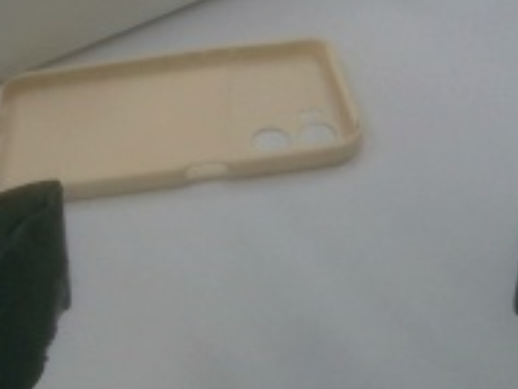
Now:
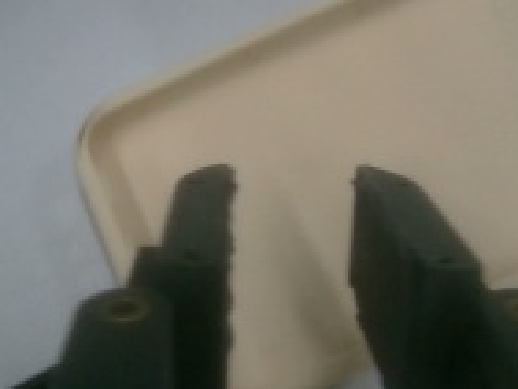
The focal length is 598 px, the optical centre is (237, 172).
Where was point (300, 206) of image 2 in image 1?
[103, 211]
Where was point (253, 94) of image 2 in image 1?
[78, 163]
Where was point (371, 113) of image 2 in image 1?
[143, 164]
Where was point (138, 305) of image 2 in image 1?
on the gripper
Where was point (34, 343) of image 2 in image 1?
out of view
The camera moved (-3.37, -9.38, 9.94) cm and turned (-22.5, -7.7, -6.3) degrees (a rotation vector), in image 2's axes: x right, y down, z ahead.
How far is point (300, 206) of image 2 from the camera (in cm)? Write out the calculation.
Same point in image 1: (103, 211)
Lens distortion: small
Without the rotation = (103, 211) rotated by (22.5, 7.7, 6.3) degrees = (191, -41)
Parallax in y = -41 - 206 = -247 px
Pixels from centre = -41 - 172 = -213 px
Depth = (focal length × move down - pixels from centre × move ahead) / parallax = (598 × (-9.38) - (-213) × 9.94) / (-247) = (-5609.24 - (-2117.22)) / (-247) = -3492.02 / (-247) = 14.1 cm
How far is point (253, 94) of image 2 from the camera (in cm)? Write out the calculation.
Same point in image 1: (78, 163)
Lens distortion: small
Without the rotation = (78, 163) rotated by (22.5, 7.7, 6.3) degrees = (167, -97)
Parallax in y = -97 - 94 = -191 px
Pixels from centre = -97 - 172 = -269 px
Depth = (focal length × move down - pixels from centre × move ahead) / parallax = (598 × (-9.38) - (-269) × 9.94) / (-191) = (-5609.24 - (-2673.86)) / (-191) = -2935.38 / (-191) = 15.4 cm
